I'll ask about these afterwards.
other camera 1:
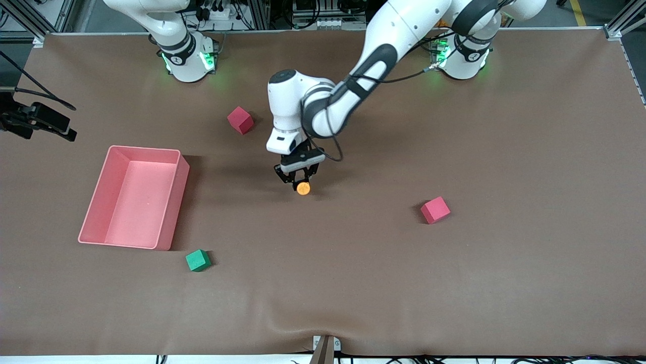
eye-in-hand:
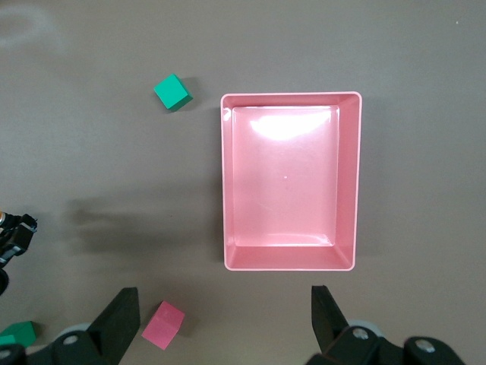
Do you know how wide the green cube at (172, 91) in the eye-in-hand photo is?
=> 5.4 centimeters
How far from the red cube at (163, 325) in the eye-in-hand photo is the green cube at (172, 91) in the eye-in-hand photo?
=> 48.6 centimeters
